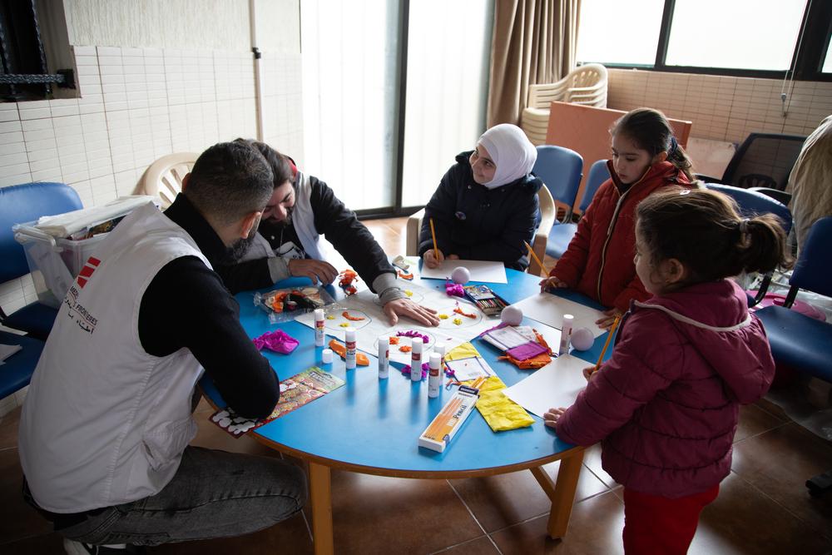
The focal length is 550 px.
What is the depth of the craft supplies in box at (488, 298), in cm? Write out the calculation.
Opposite edges: (466, 285), (500, 313)
Real size ~ 14.6 cm
Size in the image = sqrt((500 - 466)**2 + (313 - 285)**2) = 44 px
Distance = focal length * real size / size in the image = 550 * 14.6 / 44 = 182.5 cm
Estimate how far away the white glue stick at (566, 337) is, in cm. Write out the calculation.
Opposite edges: (569, 314), (564, 354)
Real size ~ 11.1 cm
Size in the image = sqrt((569 - 564)**2 + (354 - 314)**2) = 40 px
Distance = focal length * real size / size in the image = 550 * 11.1 / 40 = 152.6 cm
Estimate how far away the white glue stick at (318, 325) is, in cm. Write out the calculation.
Opposite edges: (319, 308), (320, 347)
Real size ~ 10.6 cm
Size in the image = sqrt((320 - 319)**2 + (347 - 308)**2) = 39 px
Distance = focal length * real size / size in the image = 550 * 10.6 / 39 = 149.5 cm
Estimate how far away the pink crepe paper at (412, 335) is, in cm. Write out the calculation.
Opposite edges: (397, 332), (430, 340)
Real size ~ 9.8 cm
Size in the image = sqrt((430 - 397)**2 + (340 - 332)**2) = 34 px
Distance = focal length * real size / size in the image = 550 * 9.8 / 34 = 158.5 cm
